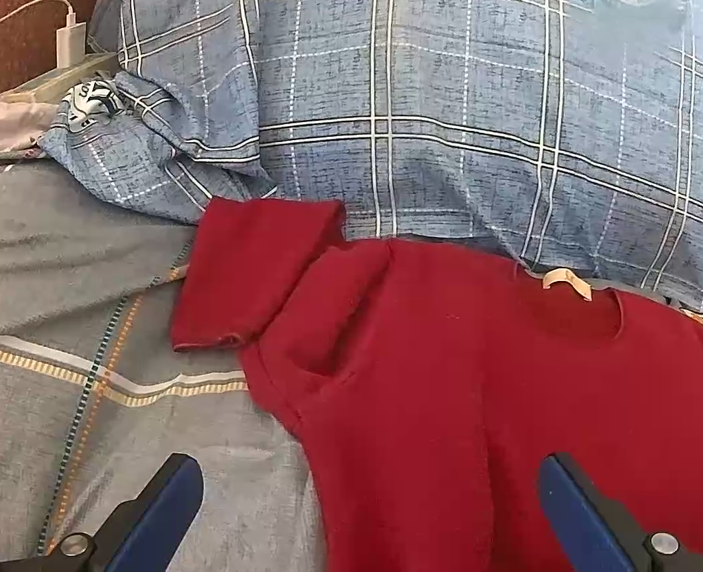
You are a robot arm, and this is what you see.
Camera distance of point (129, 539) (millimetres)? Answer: 62 mm
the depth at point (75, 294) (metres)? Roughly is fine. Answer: 0.21 m
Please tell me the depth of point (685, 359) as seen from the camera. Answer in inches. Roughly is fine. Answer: 9 in
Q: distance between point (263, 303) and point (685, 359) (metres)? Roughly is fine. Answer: 0.31 m
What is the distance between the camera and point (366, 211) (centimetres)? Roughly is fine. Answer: 37 cm
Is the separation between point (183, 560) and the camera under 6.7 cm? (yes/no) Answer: no
